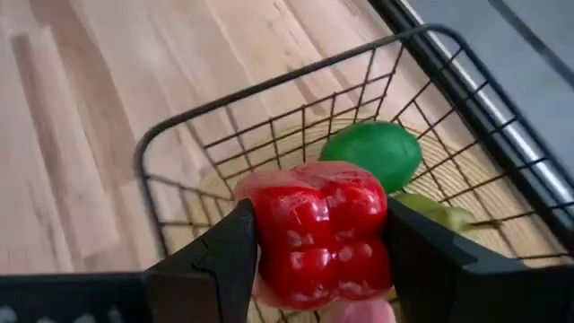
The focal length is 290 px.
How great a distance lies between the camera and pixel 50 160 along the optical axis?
28.8 cm

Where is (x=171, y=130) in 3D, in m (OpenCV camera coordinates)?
(-0.126, -0.033, 0.302)

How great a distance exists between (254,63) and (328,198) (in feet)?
0.919

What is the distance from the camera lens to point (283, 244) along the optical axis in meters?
0.085

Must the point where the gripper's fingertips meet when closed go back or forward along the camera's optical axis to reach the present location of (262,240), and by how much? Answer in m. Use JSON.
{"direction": "back", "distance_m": 0.019}

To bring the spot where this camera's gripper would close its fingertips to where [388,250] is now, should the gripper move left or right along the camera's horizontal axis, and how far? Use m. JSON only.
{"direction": "right", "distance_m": 0.019}

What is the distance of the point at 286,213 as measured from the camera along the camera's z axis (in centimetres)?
8.5

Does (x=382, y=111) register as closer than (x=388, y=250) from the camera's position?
No

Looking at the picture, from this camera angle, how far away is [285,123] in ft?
1.015

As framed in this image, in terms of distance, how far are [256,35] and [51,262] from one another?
31.1 centimetres

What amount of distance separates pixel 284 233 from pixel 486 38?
71.34 inches

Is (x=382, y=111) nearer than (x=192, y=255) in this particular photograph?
No

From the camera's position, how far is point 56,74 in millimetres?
323

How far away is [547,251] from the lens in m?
0.272

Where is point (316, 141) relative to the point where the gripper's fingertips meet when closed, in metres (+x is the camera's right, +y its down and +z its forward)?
(0.014, -0.040, 0.193)

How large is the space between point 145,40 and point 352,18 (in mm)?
253

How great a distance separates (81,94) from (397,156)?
333 mm

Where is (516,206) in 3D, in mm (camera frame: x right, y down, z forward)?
(222, 45, 285)

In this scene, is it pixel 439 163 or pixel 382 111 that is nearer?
pixel 439 163

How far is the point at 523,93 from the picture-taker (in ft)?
4.410

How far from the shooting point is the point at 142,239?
26.6 centimetres

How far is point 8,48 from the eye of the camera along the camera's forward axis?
0.333 meters

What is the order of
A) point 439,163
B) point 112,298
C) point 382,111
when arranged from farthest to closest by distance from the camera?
point 382,111, point 439,163, point 112,298

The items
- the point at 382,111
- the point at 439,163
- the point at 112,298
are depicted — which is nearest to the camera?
the point at 112,298

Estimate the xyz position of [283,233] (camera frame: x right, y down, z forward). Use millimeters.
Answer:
(-3, 21, 85)

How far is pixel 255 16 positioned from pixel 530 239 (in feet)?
1.257

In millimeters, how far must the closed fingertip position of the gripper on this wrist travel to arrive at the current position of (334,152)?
127
